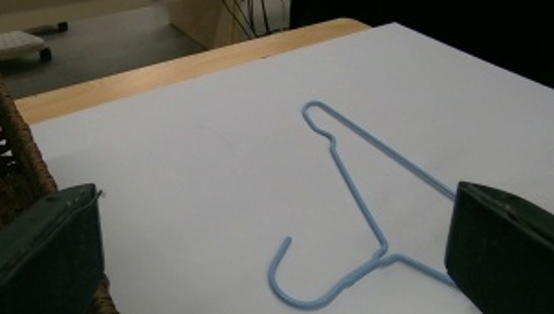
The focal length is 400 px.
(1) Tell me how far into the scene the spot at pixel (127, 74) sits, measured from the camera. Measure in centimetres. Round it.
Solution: 52 cm
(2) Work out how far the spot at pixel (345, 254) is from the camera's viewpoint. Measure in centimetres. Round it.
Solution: 31 cm
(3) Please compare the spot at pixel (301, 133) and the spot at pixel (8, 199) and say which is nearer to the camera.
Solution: The spot at pixel (8, 199)
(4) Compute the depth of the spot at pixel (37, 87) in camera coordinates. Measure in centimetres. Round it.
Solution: 151 cm
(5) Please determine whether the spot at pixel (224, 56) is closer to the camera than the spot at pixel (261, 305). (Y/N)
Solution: N
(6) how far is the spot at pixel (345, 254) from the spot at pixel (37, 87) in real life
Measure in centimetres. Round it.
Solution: 161 cm
